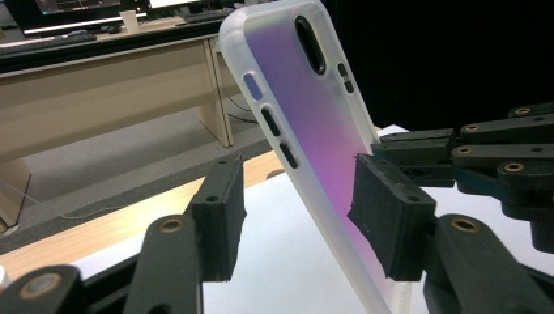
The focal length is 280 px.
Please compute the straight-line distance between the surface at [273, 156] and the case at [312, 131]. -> 42.3 cm.
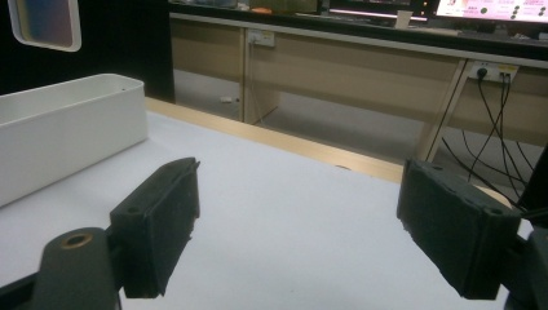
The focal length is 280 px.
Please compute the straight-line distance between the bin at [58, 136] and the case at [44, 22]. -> 12.9 cm.
